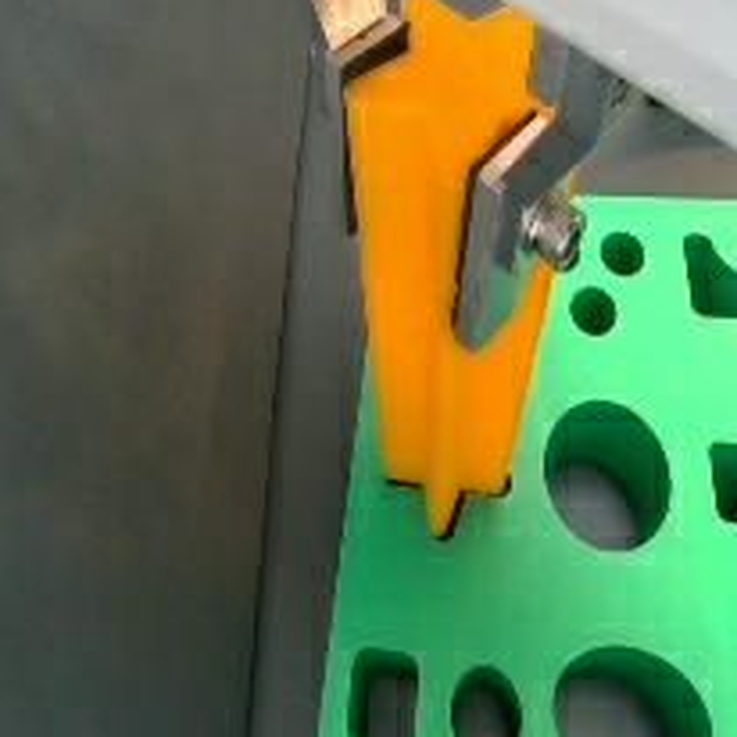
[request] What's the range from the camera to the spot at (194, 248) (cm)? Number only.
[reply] 31.2
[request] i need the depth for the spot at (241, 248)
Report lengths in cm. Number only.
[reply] 33.4
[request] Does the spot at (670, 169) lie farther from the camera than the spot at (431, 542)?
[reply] Yes.
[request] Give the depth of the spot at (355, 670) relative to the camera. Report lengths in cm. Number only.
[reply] 22.4
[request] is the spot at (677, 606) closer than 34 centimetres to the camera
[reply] Yes.
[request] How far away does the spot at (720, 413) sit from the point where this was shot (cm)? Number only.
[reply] 23.9
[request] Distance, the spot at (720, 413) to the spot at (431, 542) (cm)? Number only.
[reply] 13.4
